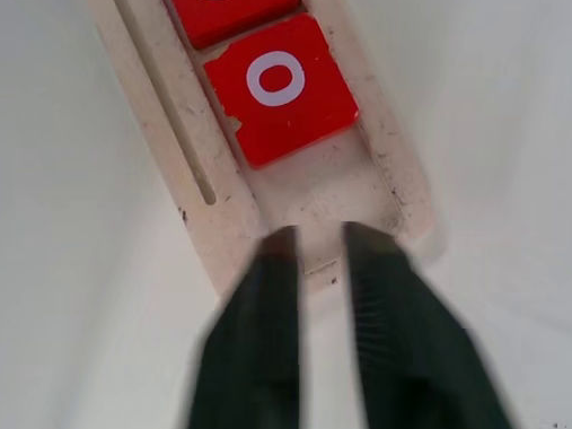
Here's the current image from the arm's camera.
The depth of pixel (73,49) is 131 mm.
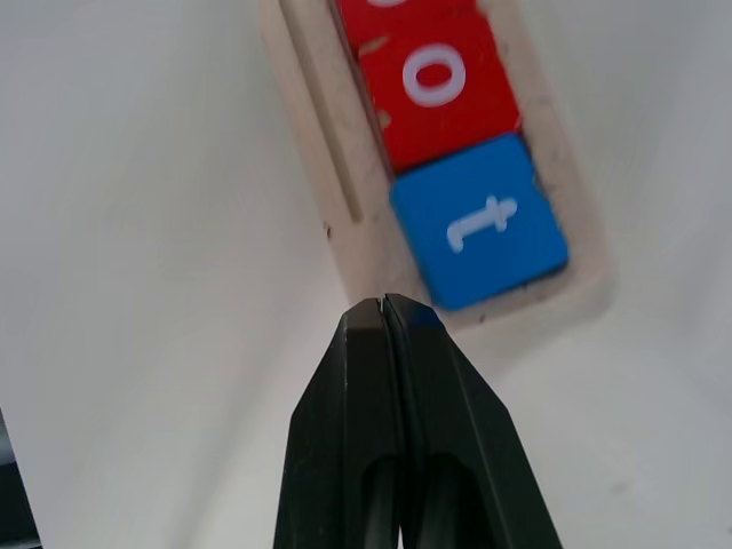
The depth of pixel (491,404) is 66 mm.
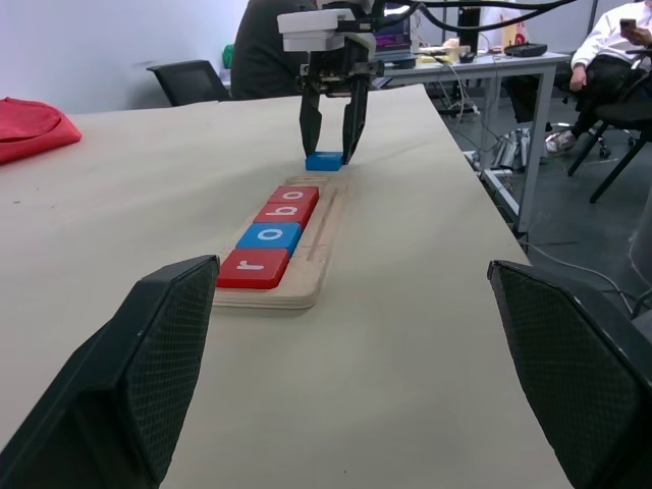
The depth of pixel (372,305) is 182 mm.
